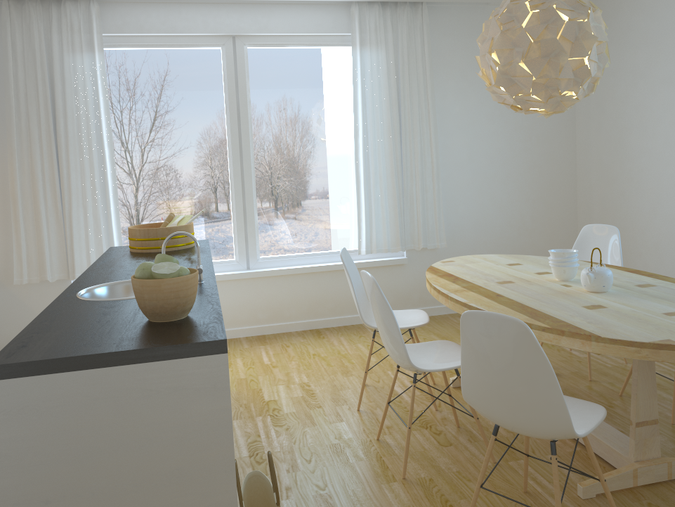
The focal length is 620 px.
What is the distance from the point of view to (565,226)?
576cm

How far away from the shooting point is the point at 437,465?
292cm

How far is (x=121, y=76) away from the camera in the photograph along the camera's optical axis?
4820 mm

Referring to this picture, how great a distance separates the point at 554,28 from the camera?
2.73m

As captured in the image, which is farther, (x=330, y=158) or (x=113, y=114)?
(x=330, y=158)

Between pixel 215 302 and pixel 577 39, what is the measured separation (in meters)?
1.96

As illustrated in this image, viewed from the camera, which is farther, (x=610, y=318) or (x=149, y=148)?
(x=149, y=148)

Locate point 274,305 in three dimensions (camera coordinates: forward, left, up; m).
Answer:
(5.25, 0.52, -0.43)

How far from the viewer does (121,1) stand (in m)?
4.65

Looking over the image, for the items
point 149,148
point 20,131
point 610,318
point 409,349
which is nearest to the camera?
point 610,318

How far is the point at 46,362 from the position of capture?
5.33ft

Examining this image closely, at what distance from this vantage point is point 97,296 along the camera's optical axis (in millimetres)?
2581

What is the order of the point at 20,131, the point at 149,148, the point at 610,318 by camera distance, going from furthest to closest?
the point at 149,148 > the point at 20,131 > the point at 610,318

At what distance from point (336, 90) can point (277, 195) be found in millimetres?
1022

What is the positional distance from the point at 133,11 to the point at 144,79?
0.51m

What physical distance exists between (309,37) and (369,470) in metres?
3.53

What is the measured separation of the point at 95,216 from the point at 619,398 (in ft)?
12.4

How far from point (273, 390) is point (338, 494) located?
132 centimetres

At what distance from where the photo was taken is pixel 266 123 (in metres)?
5.12

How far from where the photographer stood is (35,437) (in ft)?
5.39

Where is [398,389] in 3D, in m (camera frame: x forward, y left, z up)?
(3.88, -0.38, -0.83)

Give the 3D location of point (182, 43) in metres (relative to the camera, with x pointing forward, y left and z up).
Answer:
(4.85, 1.23, 1.67)

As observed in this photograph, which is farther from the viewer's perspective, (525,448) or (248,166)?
(248,166)
